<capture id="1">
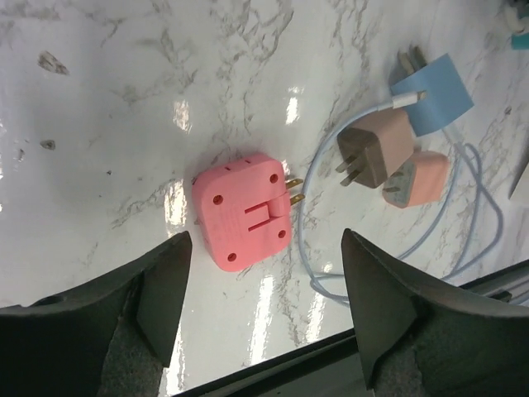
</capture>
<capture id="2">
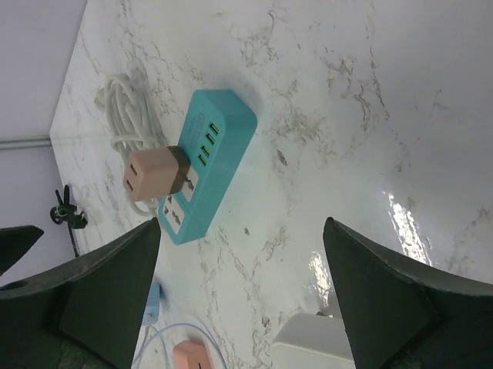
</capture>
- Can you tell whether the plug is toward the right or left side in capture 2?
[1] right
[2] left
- 2
